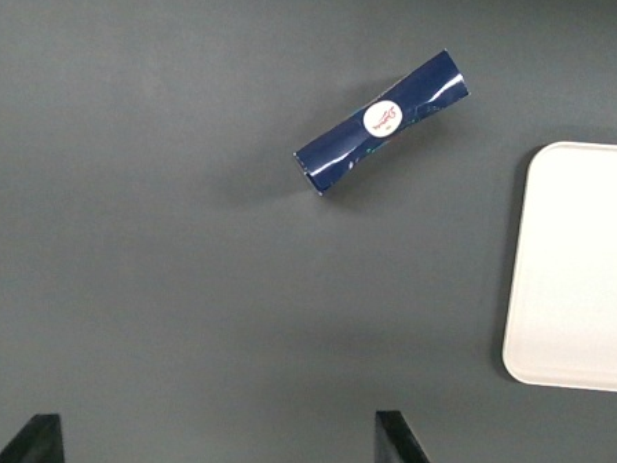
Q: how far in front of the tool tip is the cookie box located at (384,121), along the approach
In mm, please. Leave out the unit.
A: 337
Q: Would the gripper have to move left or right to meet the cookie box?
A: right
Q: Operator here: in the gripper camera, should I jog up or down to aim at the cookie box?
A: up
